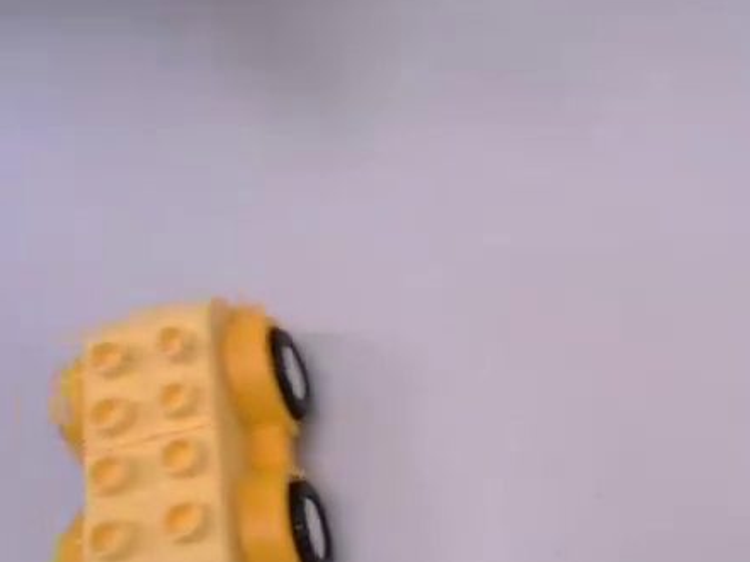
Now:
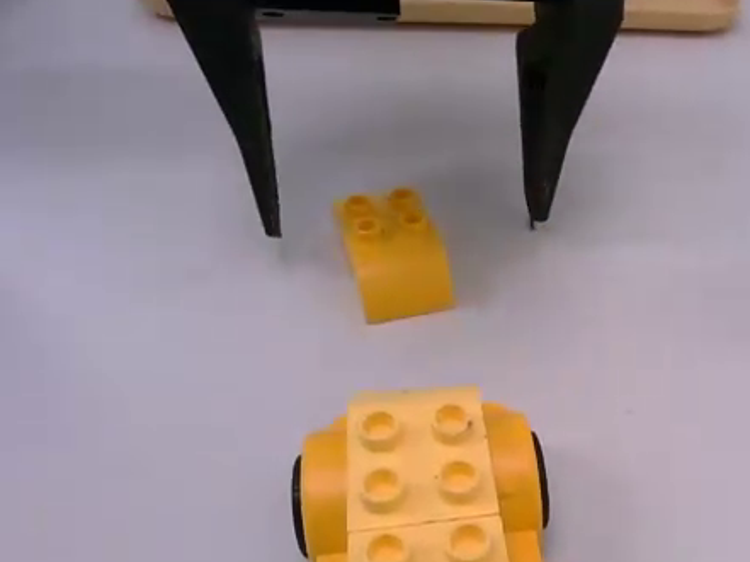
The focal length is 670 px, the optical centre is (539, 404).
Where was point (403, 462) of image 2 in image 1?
[129, 387]
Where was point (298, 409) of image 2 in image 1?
[94, 323]
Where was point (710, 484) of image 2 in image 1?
[471, 352]
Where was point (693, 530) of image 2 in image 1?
[449, 398]
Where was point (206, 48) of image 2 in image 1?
moved
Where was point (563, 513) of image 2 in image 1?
[336, 387]
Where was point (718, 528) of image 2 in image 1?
[473, 394]
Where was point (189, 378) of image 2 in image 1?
out of view
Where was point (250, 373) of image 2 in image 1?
[47, 292]
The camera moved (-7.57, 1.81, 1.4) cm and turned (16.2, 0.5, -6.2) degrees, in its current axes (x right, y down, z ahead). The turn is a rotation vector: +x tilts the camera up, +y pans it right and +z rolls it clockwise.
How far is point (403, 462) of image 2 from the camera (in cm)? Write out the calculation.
Match in image 1: (129, 387)
Lens distortion: small
Corrected for the turn = (129, 387) rotated by (-16.2, -0.5, 6.2) degrees = (105, 534)
Disparity in x = 105 - 403 = -298 px
Pixels from centre = 105 - 539 = -434 px
Depth = (focal length * move right - pixels from centre * move ahead) / disparity = (670 * (-7.57) - (-434) * 1.4) / (-298) = (-5071.9 - (-607.6)) / (-298) = -4464.3 / (-298) = 15.0 cm
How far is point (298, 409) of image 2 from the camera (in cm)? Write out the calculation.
Match in image 1: (94, 323)
Lens distortion: small
Corrected for the turn = (94, 323) rotated by (-16.2, -0.5, 6.2) degrees = (88, 465)
Disparity in x = 88 - 298 = -210 px
Pixels from centre = 88 - 539 = -451 px
Depth = (focal length * move right - pixels from centre * move ahead) / disparity = (670 * (-7.57) - (-451) * 1.4) / (-210) = (-5071.9 - (-631.4)) / (-210) = -4440.5 / (-210) = 21.1 cm
